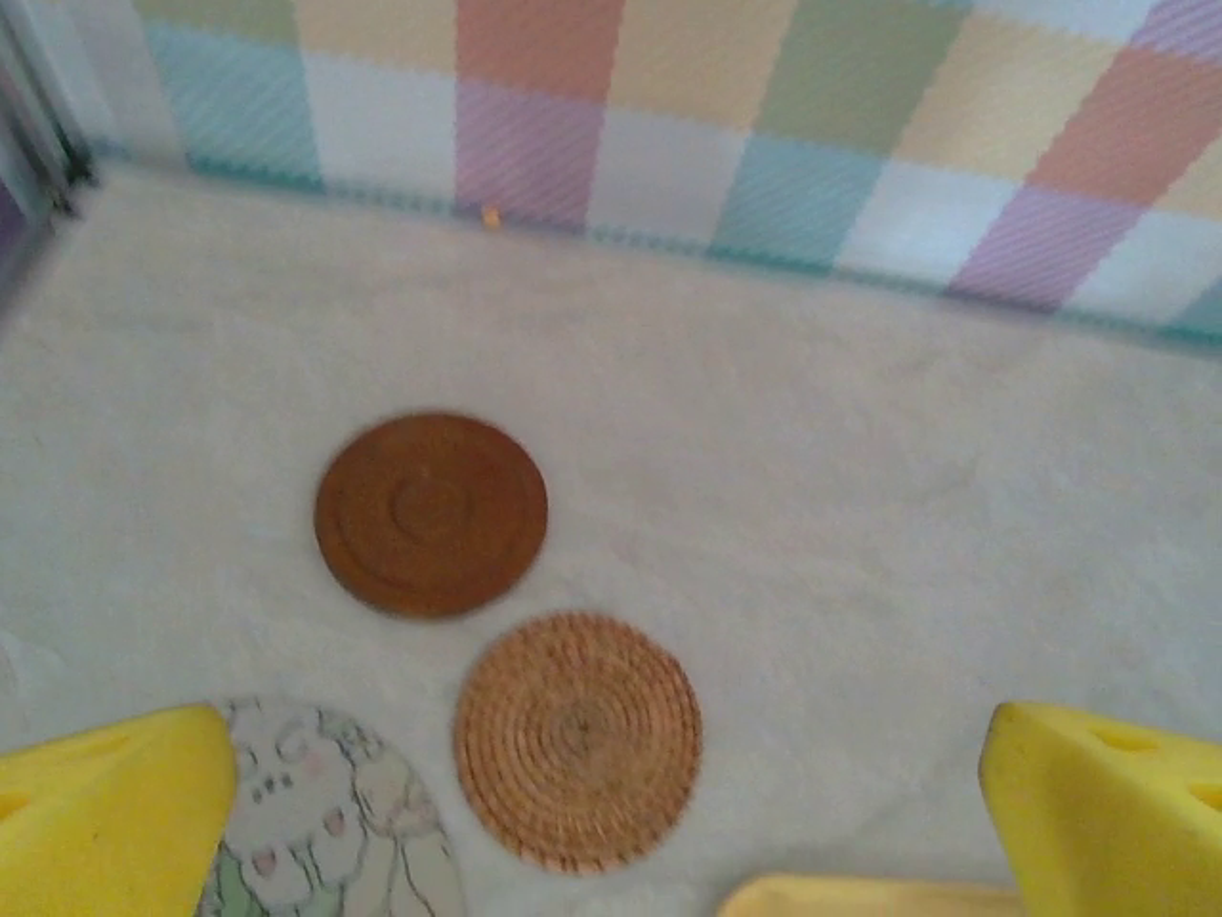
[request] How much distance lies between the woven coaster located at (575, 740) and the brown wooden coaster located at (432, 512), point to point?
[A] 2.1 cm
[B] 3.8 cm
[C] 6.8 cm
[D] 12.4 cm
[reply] [D]
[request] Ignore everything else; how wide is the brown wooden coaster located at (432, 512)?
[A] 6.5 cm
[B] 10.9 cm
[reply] [B]
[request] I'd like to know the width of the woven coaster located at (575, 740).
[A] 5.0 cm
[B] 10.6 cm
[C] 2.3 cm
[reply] [B]
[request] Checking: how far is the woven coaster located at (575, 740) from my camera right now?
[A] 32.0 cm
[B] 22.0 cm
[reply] [A]
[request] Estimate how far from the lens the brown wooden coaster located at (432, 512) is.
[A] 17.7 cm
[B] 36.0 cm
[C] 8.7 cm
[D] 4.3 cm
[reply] [B]
